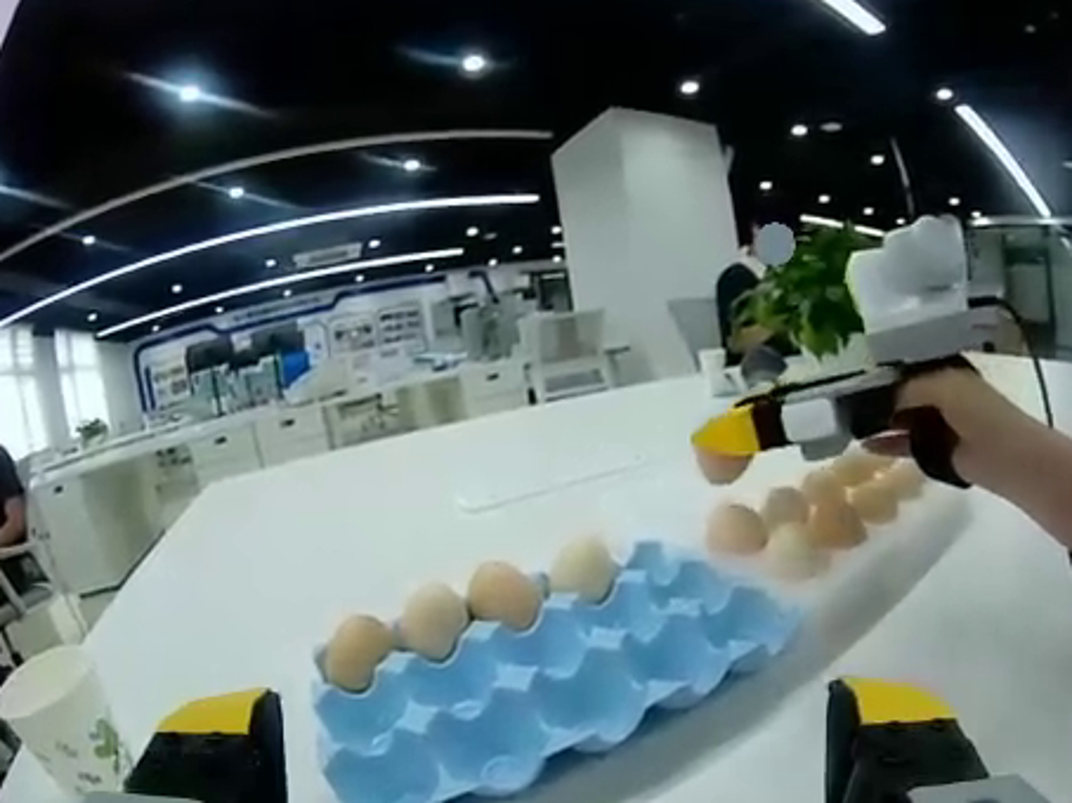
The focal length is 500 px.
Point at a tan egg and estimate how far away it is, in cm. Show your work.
Location: (501, 593)
Endpoints: (468, 584), (541, 604)
Size in the image = √((541 − 468)² + (604 − 584)²) = 76 px
Real size ≈ 4.3 cm
Distance from the camera = focal length × real size / size in the image = 500 × 4.3 / 76 = 28.3 cm
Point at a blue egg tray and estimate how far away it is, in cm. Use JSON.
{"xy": [468, 723], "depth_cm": 19.5}
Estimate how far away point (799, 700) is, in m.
0.205
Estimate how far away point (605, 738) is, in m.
0.187
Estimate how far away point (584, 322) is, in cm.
339.3
